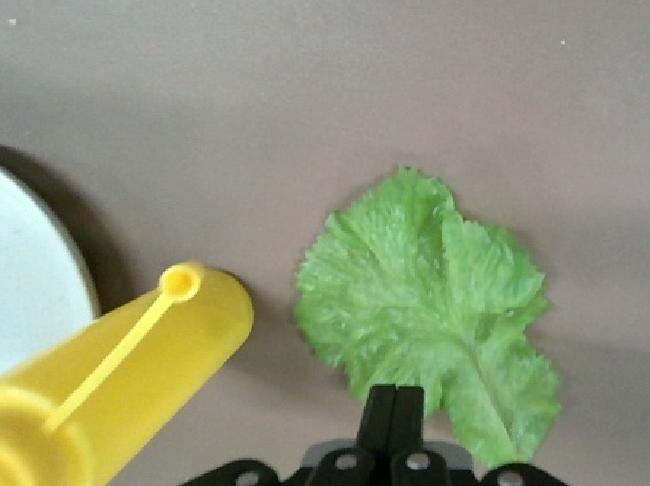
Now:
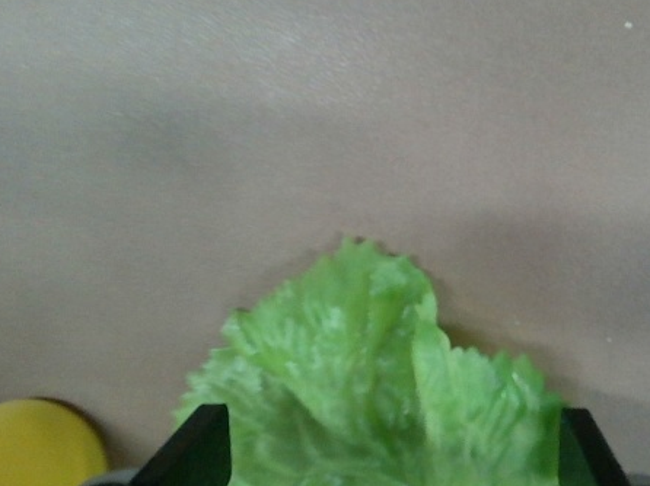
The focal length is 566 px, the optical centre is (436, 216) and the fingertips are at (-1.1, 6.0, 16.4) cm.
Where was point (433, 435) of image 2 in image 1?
[453, 274]
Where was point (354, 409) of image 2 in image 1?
[408, 263]
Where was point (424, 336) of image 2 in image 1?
[448, 218]
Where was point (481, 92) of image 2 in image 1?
[478, 80]
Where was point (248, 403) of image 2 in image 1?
[342, 266]
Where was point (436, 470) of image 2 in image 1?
[454, 296]
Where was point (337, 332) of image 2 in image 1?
[399, 218]
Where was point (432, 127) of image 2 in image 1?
[449, 101]
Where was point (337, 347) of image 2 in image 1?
[399, 226]
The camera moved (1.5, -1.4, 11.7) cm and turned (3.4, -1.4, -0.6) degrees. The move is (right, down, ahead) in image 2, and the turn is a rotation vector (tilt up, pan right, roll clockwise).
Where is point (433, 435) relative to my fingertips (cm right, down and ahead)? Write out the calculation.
Match in image 1: (453, 274)
Lens distortion: small
Without the rotation = (453, 274) rotated by (-3.4, 1.4, 0.6) degrees = (466, 309)
Shift in y = 309 - 435 = -126 px
Pixels from centre = 309 - 216 = 93 px
Depth = (focal length * move down - pixels from centre * move ahead) / shift = (566 * (-1.4) - 93 * 11.7) / (-126) = (-792.4 - 1088.1) / (-126) = -1880.5 / (-126) = 14.9 cm
Right of the camera = (x - centre x) * depth / focal length = (433 - 436) * 14.9 / 566 = -0.1 cm
Down from the camera = (y - centre y) * depth / focal length = (435 - 216) * 14.9 / 566 = 5.8 cm
Offset = (right, down, depth) - fingertips = (-0.1, 5.8, 14.9) - (-1.1, 6.0, 16.4) = (1.0, -0.2, -1.5) cm
Between the fingers? yes
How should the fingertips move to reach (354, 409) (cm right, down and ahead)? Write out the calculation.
Match in image 1: (408, 263)
Lens distortion: small
Without the rotation = (408, 263) rotated by (-3.4, 1.4, 0.6) degrees = (421, 297)
Shift in y = 297 - 409 = -112 px
Pixels from centre = 297 - 216 = 81 px
Depth = (focal length * move down - pixels from centre * move ahead) / shift = (566 * (-1.4) - 81 * 11.7) / (-112) = (-792.4 - 947.7) / (-112) = -1740.1 / (-112) = 15.5 cm
Right of the camera = (x - centre x) * depth / focal length = (354 - 436) * 15.5 / 566 = -2.2 cm
Down from the camera = (y - centre y) * depth / focal length = (409 - 216) * 15.5 / 566 = 5.3 cm
Offset = (right, down, depth) - fingertips = (-2.2, 5.3, 15.5) - (-1.1, 6.0, 16.4) = (-1.1, -0.7, -0.9) cm
Between the fingers? yes
